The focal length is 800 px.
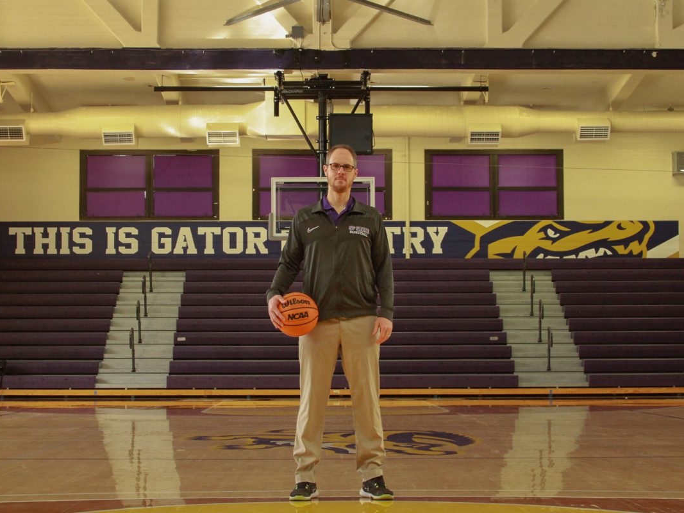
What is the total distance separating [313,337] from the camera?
11.4 feet

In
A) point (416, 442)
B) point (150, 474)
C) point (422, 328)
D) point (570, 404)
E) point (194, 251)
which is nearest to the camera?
point (150, 474)

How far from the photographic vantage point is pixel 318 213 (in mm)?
3609

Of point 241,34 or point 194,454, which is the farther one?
point 241,34

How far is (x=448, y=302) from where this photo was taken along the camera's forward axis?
12.3m

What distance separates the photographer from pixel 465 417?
732cm

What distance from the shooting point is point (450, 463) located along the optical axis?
445 cm

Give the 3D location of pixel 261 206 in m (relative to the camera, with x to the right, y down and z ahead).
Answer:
(-1.41, -0.88, 14.01)

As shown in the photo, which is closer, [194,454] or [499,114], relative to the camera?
[194,454]

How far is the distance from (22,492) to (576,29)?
8226mm

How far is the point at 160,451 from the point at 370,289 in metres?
2.16

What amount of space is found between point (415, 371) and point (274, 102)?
13.3 ft

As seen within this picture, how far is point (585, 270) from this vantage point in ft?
43.5

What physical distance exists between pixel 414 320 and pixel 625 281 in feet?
12.0

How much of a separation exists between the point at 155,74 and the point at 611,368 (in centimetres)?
758

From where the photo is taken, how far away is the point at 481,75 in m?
11.5

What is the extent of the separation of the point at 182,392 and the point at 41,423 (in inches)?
152

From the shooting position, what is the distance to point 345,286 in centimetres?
349

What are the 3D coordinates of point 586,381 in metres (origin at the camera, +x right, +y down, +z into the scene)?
(3.30, 1.68, 10.87)

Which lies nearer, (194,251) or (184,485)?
(184,485)

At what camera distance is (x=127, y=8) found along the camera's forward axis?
953 centimetres

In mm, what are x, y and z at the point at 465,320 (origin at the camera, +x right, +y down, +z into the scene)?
(1821, 939, 11847)

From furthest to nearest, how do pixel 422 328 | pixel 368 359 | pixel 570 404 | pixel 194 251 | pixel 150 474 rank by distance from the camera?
pixel 194 251 → pixel 422 328 → pixel 570 404 → pixel 150 474 → pixel 368 359
